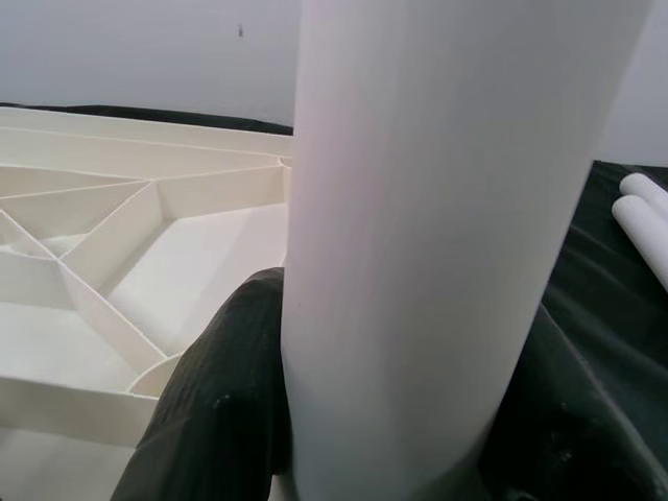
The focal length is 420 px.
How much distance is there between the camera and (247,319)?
63 mm

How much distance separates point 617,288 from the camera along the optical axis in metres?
0.296

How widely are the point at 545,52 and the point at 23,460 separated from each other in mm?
216

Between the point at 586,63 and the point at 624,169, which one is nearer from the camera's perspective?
the point at 586,63

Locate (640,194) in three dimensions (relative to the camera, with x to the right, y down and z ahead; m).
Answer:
(0.284, -0.048, 0.386)

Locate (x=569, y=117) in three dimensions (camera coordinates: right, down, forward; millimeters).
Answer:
(31, -17, 55)

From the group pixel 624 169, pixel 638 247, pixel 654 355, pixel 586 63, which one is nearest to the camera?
pixel 586 63

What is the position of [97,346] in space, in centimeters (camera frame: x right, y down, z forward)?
(-12.8, 5.4, 22.8)

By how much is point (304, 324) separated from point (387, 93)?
33 mm

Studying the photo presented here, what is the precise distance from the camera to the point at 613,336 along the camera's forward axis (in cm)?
25.6

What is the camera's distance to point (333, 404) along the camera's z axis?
58 millimetres

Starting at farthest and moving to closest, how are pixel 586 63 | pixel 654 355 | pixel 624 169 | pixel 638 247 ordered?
pixel 624 169 → pixel 638 247 → pixel 654 355 → pixel 586 63

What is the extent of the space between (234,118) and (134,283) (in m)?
0.308

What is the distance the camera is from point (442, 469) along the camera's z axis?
59 mm

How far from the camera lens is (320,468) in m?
0.061

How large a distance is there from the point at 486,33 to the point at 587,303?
284 mm

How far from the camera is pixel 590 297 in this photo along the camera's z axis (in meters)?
0.287

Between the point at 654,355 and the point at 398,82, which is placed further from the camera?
the point at 654,355

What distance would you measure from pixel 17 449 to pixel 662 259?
1.242 feet

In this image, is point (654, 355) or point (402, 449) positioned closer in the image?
point (402, 449)

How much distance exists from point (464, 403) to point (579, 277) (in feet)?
0.979

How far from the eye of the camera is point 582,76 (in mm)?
52

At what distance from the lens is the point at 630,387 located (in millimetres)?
226
